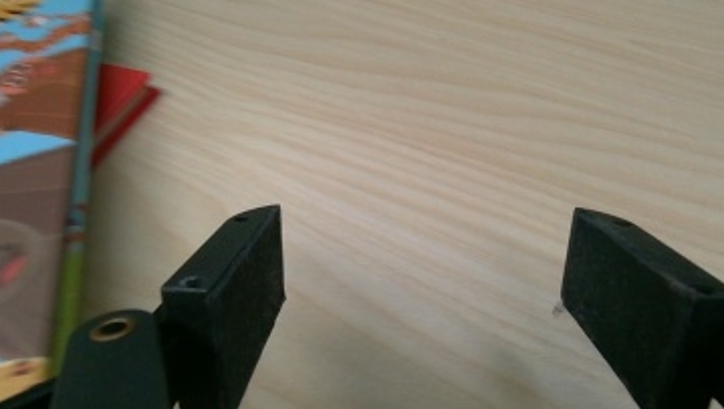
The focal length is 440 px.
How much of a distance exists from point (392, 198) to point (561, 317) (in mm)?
63

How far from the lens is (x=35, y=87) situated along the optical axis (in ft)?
0.464

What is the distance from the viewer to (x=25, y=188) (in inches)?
4.59

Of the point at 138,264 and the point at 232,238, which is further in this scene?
the point at 138,264

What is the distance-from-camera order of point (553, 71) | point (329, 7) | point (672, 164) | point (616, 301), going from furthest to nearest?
point (329, 7), point (553, 71), point (672, 164), point (616, 301)

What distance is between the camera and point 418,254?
0.443 feet

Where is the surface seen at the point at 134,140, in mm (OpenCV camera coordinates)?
(-86, -25, 169)

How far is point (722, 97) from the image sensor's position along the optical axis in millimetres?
172

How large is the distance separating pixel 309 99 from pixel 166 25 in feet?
0.307

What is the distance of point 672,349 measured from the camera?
6.4cm

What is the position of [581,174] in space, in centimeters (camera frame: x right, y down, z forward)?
(7.8, -1.1, 15.1)

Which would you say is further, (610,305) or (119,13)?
(119,13)

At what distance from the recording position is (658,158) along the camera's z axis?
155 millimetres

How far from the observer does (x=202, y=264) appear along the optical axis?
0.235 feet

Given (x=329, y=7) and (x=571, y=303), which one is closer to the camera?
(x=571, y=303)

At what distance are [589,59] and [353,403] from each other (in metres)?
0.173

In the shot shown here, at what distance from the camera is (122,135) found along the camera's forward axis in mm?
170

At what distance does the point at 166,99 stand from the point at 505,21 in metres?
0.159

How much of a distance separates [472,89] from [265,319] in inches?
5.27

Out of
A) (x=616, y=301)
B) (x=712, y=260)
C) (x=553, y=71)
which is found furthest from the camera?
(x=553, y=71)

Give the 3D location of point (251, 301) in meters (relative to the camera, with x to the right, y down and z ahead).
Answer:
(-0.020, 0.017, 0.078)

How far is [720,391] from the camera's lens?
0.062 meters

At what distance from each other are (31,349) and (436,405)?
90mm
